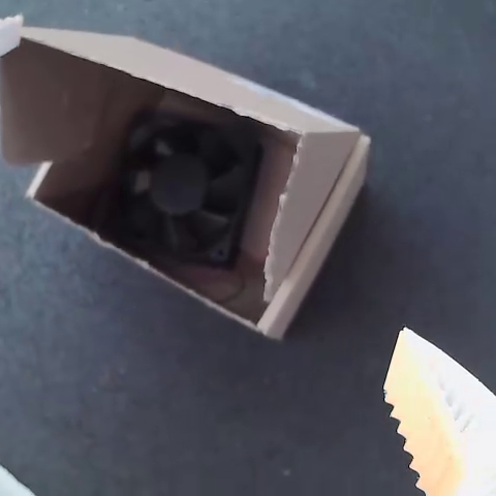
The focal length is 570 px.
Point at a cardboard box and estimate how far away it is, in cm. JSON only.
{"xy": [73, 87], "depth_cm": 33.1}
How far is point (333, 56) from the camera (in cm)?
40.2
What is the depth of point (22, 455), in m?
0.42
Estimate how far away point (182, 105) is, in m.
0.42
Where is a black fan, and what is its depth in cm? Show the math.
Pixel: (190, 171)
Endpoints: (178, 258), (198, 122)
Apparent span = √((198 - 178)² + (258 - 122)²) = 137 px
True span ≈ 9.7 cm
Depth = focal length × true span / apparent span = 570 × 9.7 / 137 = 40.4 cm
